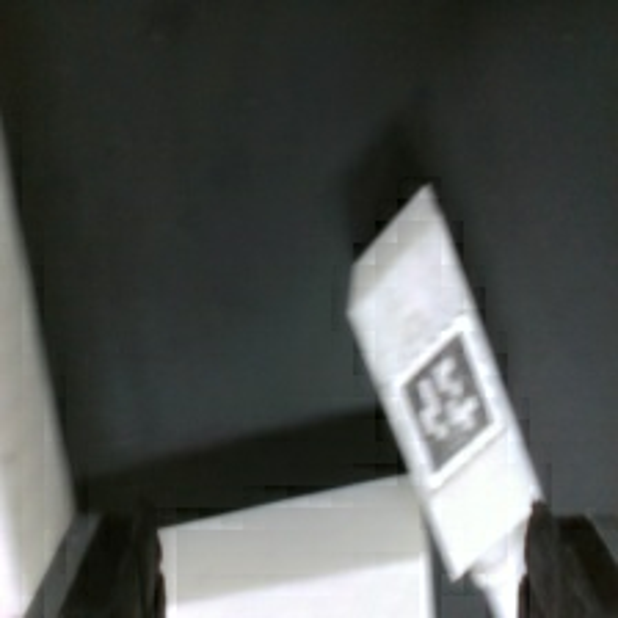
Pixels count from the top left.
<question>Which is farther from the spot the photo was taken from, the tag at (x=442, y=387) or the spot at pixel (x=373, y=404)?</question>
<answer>spot at pixel (x=373, y=404)</answer>
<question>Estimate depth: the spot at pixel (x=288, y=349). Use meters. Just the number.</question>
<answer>0.169</answer>
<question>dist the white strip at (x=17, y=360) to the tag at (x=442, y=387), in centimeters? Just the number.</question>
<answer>16.0</answer>
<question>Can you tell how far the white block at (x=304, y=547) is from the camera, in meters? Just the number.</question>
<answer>0.159</answer>
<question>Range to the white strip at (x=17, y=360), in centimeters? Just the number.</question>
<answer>17.1</answer>
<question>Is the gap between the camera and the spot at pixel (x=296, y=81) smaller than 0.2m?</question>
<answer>Yes</answer>
